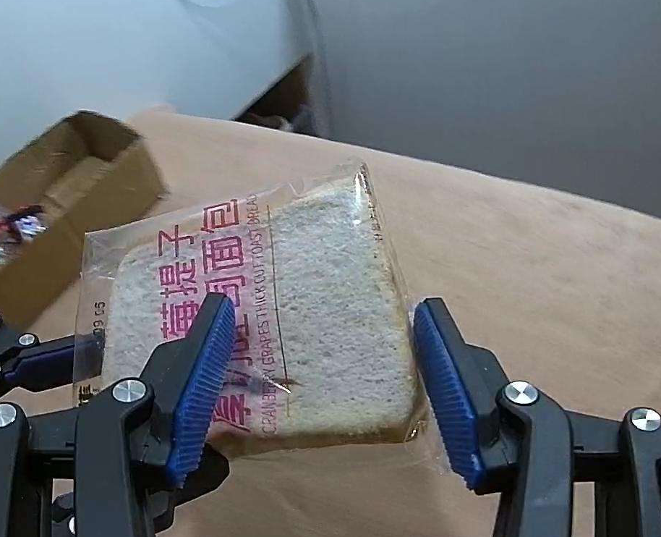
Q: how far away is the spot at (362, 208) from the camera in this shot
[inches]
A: ~5.1 inches
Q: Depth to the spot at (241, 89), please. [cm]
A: ~69.3 centimetres
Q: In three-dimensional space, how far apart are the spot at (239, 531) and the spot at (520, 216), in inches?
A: ~10.6 inches
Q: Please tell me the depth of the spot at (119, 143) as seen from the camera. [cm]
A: ~39.1 centimetres
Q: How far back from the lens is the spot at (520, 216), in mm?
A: ~298 millimetres
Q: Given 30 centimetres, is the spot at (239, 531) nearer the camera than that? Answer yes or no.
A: yes
